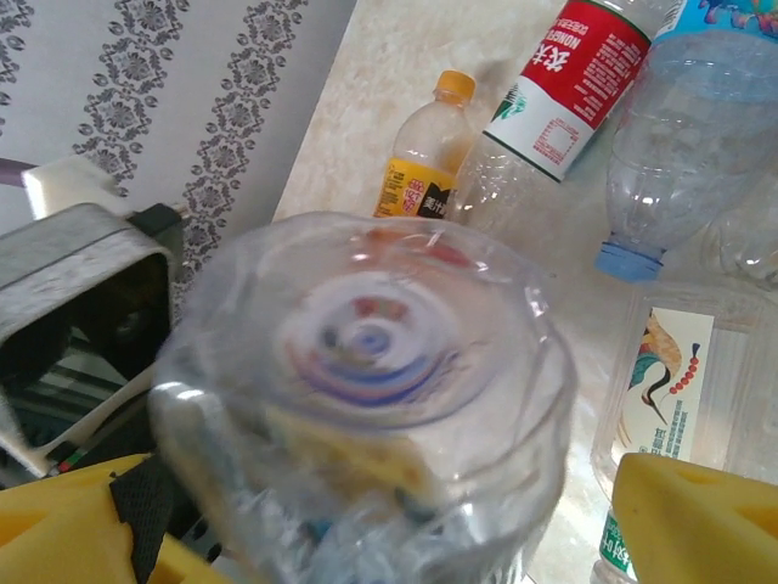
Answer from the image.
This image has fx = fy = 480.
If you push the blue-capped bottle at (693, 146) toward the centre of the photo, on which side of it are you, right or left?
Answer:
right
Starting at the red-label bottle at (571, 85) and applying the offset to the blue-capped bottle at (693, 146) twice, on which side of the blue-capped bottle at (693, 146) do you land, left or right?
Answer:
right
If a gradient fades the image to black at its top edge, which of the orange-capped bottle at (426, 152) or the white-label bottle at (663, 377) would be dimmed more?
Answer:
the orange-capped bottle
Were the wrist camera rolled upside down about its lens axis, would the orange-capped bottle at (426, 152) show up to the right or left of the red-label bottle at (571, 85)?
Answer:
right
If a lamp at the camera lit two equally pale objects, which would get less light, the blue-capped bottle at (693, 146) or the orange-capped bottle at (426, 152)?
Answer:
the orange-capped bottle
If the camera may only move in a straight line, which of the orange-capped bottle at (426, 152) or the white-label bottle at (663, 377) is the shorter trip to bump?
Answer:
the white-label bottle
